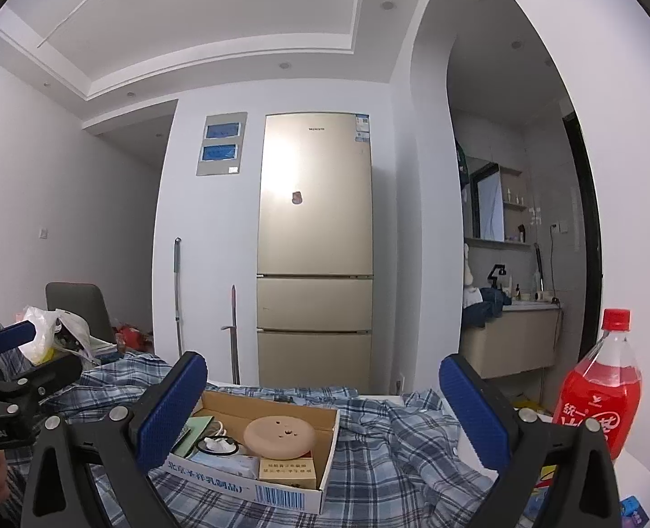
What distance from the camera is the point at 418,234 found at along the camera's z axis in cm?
138.4

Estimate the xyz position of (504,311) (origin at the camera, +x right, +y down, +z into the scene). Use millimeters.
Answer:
(976, 249, 1265)

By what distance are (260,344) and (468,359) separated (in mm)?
1124

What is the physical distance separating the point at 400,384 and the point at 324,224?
1.024 meters

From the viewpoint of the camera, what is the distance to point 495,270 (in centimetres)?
160.6

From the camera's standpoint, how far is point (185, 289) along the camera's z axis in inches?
68.21

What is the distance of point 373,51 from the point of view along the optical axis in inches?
58.05

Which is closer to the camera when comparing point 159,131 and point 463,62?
point 463,62

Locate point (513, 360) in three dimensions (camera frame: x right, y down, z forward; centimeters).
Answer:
(110.3, 55.0, 127.8)

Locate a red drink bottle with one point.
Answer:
[601,401]

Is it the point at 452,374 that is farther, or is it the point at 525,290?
the point at 525,290

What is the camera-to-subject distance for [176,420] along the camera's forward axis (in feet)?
0.240

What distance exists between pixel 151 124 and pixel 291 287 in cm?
240.3

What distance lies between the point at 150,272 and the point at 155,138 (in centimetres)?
175.3

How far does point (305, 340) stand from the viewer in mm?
1219

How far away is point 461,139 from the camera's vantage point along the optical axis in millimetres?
1789

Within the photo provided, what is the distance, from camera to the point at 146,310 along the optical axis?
3.091m

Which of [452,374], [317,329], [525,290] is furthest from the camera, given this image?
[525,290]
